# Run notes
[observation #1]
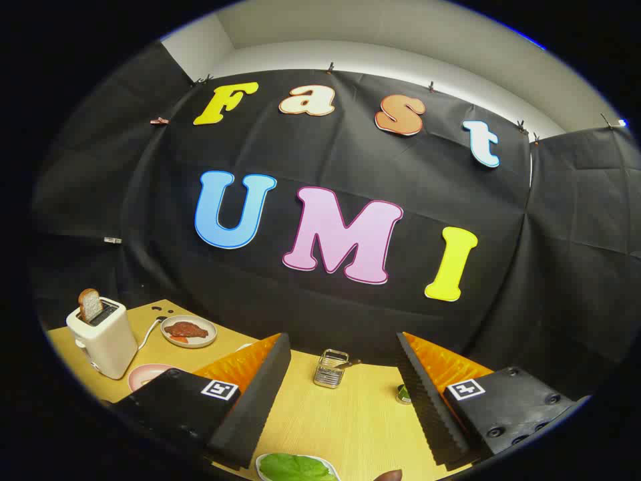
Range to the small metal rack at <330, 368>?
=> 0.503 m.
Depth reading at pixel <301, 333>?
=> 0.715 m.
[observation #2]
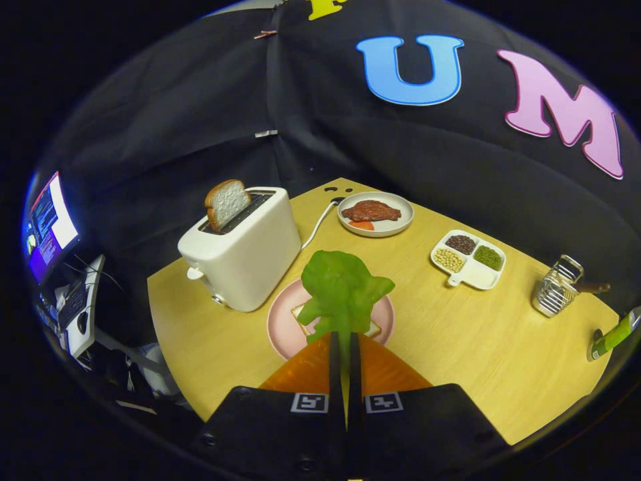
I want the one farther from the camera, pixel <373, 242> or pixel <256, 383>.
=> Pixel <373, 242>.
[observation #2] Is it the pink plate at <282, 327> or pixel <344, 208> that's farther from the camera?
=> Pixel <344, 208>.
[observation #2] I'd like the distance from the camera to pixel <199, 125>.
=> 0.660 m.
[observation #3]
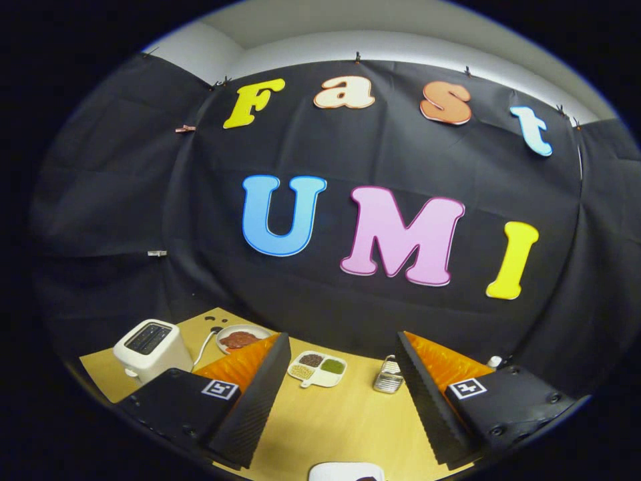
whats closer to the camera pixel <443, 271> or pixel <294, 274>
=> Pixel <443, 271>.
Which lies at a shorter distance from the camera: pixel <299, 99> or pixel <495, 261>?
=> Pixel <495, 261>.
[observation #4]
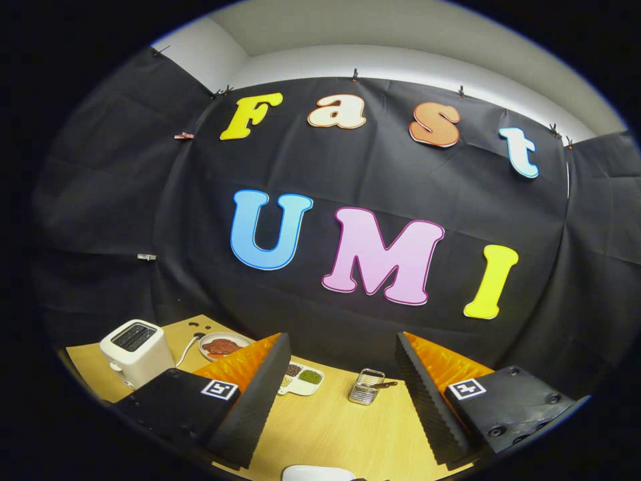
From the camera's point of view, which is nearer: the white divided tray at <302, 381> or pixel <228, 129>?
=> The white divided tray at <302, 381>.
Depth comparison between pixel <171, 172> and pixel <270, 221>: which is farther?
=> Pixel <171, 172>.
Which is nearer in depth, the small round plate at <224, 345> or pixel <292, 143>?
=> The small round plate at <224, 345>.
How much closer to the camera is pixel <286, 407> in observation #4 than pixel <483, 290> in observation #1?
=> 0.248 m.
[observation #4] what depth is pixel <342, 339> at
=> 0.685 m.
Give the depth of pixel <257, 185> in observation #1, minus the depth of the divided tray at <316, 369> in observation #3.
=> 0.210 m.
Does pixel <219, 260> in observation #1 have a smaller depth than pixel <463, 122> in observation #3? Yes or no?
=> No.
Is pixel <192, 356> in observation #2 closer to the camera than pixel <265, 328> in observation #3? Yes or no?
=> Yes.
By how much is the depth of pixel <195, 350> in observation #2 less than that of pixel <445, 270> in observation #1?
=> 0.363 m.
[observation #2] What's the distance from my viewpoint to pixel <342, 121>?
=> 0.669 m.
